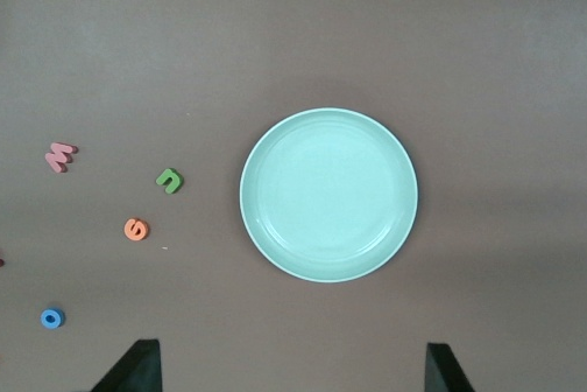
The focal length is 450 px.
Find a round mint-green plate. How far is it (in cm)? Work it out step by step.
Pixel: (327, 180)
Edge pixels: (240, 195), (417, 195)
Apparent span = 417 - 240 = 177 px
Real span ~ 19.8 cm
Depth = focal length * real span / apparent span = 450 * 19.8 / 177 = 50.3 cm
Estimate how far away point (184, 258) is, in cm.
54.5
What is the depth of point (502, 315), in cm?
55.0
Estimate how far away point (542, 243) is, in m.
0.533
